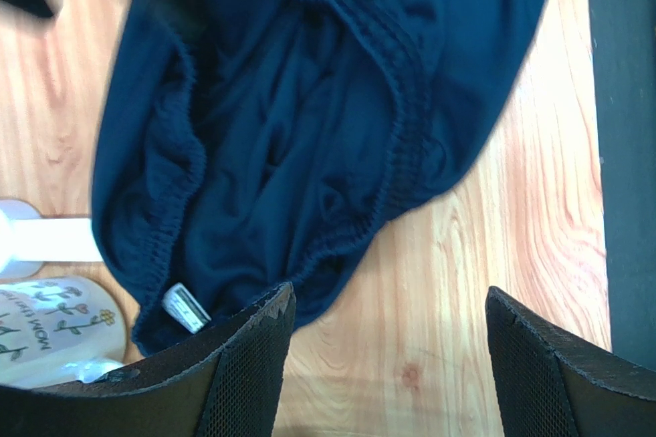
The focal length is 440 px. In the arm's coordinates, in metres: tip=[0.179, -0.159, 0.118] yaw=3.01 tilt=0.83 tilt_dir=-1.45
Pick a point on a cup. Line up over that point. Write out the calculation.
Cup: pixel (43, 335)
Where the gripper would land: (442, 263)
Gap right in the picture ≈ -0.227 m
Gap up in the picture ≈ -0.046 m
Picture right, in the arm's axes = (cos(yaw), sin(yaw)) = (cos(3.01), sin(3.01)) = (-0.991, 0.131)
Picture up, in the arm's axes = (-sin(yaw), cos(yaw)) = (-0.131, -0.991)
Move = gap right · picture right + gap up · picture up = -0.227 · (-0.991, 0.131) + (-0.046) · (-0.131, -0.991) = (0.231, 0.016) m
New position = tip + move = (0.179, -0.159) + (0.231, 0.016) = (0.410, -0.143) m
Distance to move = √(0.231² + 0.016²) = 0.232 m
Lined up already (within 0.02 m)? 0.232 ≥ 0.02, so no
